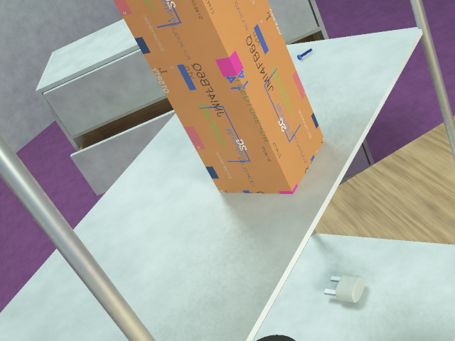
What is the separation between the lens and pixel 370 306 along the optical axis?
2.509 ft

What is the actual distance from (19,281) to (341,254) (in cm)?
207.0

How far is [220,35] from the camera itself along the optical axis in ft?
1.337

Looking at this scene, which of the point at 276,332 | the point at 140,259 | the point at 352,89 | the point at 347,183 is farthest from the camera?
the point at 347,183

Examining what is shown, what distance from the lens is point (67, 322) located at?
47.2cm

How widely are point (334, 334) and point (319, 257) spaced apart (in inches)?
5.43

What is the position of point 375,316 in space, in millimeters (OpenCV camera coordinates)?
(179, 176, 750)

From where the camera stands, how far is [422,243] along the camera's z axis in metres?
0.810

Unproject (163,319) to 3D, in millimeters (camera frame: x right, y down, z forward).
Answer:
(-44, 103, 429)

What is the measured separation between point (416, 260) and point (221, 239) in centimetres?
40.8

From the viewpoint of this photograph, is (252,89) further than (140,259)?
No

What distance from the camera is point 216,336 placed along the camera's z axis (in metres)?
0.396

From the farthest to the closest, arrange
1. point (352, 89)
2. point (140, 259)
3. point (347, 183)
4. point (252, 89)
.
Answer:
point (347, 183) > point (352, 89) > point (140, 259) > point (252, 89)

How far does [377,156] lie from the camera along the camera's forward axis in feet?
7.453

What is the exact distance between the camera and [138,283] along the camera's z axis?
0.472 meters

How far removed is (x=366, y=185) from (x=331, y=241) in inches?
4.91

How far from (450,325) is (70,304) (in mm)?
434

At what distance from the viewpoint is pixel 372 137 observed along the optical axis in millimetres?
2378

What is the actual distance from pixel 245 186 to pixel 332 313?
0.347m

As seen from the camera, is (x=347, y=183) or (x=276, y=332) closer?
(x=276, y=332)

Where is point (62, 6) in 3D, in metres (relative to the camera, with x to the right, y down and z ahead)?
(-1.031, -1.023, 3.879)

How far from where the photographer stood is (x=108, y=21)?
4122 mm

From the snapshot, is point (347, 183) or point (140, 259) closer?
point (140, 259)
